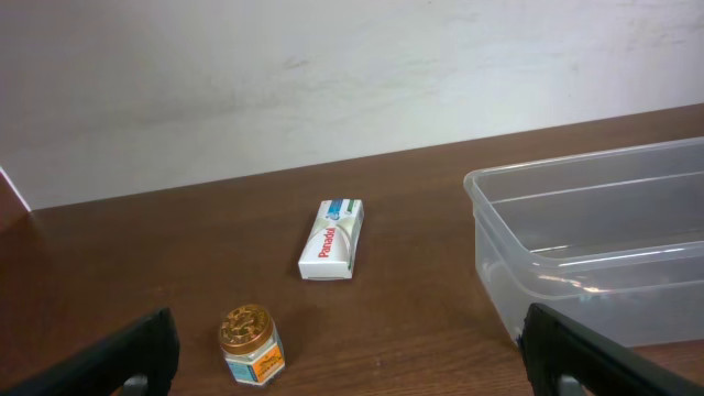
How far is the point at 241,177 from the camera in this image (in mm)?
620

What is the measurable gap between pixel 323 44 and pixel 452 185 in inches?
11.12

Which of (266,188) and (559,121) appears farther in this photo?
(559,121)

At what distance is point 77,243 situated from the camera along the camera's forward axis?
499 millimetres

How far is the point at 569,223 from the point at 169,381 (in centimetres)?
35.8

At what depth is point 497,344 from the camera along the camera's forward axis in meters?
0.274

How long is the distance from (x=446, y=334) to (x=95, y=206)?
0.611 meters

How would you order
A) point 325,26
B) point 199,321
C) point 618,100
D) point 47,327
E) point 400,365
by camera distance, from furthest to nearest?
point 618,100 → point 325,26 → point 47,327 → point 199,321 → point 400,365

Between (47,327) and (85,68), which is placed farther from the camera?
(85,68)

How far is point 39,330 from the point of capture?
35.7 cm

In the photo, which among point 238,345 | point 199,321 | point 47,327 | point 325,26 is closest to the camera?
point 238,345

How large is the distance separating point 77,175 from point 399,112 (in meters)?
0.556

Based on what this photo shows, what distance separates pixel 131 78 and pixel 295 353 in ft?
1.602

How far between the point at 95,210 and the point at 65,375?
0.646 m

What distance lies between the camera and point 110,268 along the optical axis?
0.435m

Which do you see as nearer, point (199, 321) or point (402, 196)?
point (199, 321)

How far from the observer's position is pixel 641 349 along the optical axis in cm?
25.5

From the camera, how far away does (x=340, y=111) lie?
0.584 m

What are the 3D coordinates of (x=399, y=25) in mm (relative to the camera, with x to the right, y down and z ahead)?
(69, -258, 530)

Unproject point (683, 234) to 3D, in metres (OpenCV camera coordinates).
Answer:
(0.326, 0.036, 0.349)

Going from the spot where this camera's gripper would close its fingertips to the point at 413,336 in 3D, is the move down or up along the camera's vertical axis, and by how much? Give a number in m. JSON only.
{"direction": "down", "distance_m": 0.079}

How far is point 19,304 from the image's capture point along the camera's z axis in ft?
1.305

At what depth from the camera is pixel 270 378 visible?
0.268m

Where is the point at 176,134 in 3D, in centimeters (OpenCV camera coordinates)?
(-28.9, -10.5, 58.1)

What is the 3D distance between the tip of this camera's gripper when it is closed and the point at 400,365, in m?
0.202

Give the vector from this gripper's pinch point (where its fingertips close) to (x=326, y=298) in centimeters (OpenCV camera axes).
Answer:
(-2.5, 6.2, 24.7)

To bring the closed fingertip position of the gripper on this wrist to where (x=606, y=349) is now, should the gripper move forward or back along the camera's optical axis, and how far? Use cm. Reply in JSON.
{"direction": "back", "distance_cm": 2.7}
